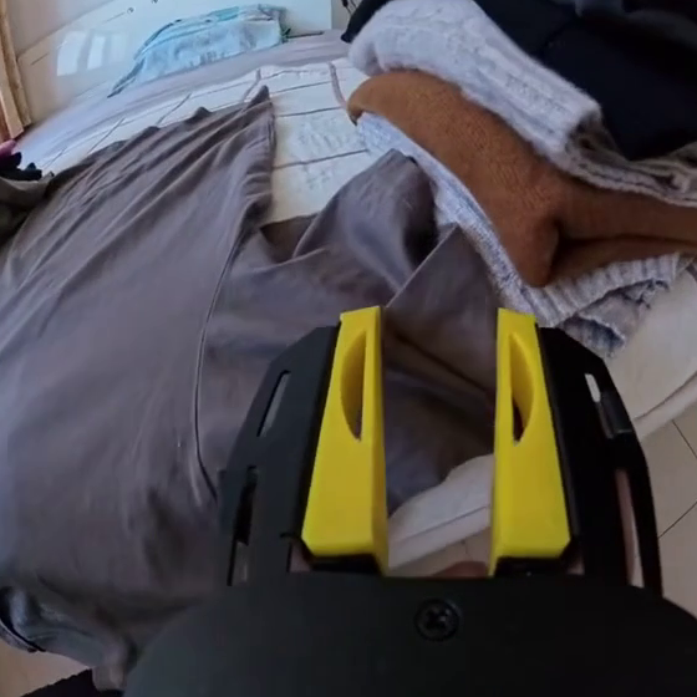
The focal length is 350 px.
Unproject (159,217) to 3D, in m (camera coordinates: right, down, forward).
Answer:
(-0.199, -0.130, 0.328)

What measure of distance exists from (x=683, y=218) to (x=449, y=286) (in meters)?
0.16

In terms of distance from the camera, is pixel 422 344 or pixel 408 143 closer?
pixel 422 344

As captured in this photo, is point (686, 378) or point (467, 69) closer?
point (467, 69)

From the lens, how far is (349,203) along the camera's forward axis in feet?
0.80

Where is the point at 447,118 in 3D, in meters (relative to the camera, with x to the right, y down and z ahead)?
(0.050, -0.136, 0.174)

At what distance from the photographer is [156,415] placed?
19.1cm

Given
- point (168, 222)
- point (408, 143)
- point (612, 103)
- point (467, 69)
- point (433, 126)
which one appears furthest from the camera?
point (168, 222)

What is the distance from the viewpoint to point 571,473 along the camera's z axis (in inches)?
2.33

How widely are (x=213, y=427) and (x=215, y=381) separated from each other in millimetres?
26

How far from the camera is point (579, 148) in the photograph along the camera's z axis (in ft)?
0.35

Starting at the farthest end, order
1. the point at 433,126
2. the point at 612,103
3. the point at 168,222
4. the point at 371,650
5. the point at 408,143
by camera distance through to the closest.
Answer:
the point at 168,222 > the point at 408,143 > the point at 433,126 > the point at 612,103 > the point at 371,650

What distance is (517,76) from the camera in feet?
0.36

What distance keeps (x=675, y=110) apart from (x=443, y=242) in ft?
0.44

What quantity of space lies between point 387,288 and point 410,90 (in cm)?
15.0

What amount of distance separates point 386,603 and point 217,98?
3.031 ft

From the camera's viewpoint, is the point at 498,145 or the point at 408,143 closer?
the point at 498,145

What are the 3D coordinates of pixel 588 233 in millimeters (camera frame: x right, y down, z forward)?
(112, -58, 135)

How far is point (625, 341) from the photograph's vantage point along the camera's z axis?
0.507 ft

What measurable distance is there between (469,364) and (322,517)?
4.94 inches

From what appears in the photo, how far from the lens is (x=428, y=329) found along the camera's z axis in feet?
0.58

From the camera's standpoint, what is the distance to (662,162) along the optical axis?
0.12 metres

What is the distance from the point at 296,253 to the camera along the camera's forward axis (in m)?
0.25
